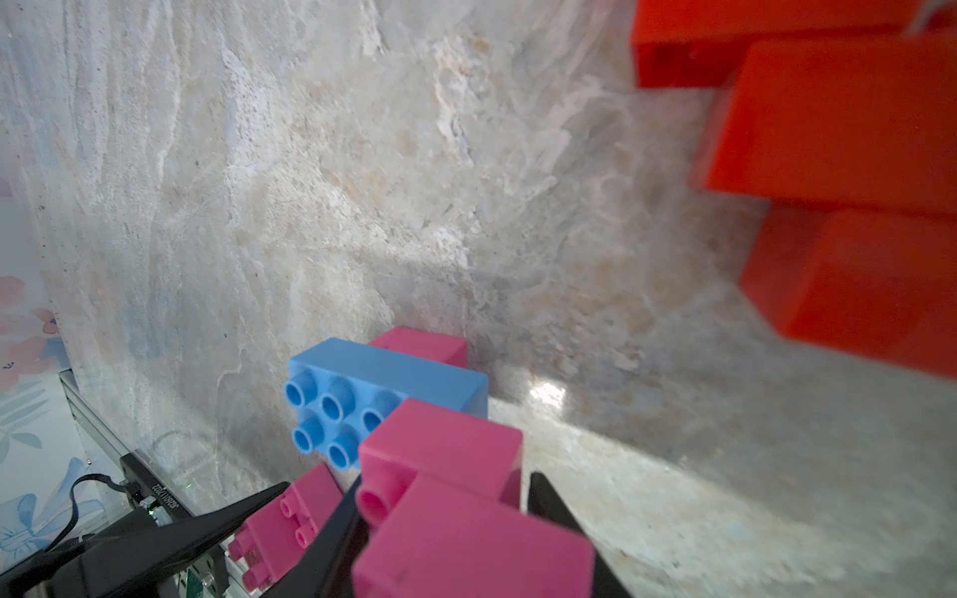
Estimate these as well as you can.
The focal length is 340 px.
Q: Tell me if the fingertips are on the left or right side of the square pink plastic brick at <426, 345> as seen in the image.
A: right
Q: Judging by the picture, is the gripper right of the blue brick at <350, 380> or left of it?
A: right
Q: Would the gripper's fingertips be past the square pink plastic brick at <426, 345> after a 0.07 metres push forward? Answer yes or no.
A: yes
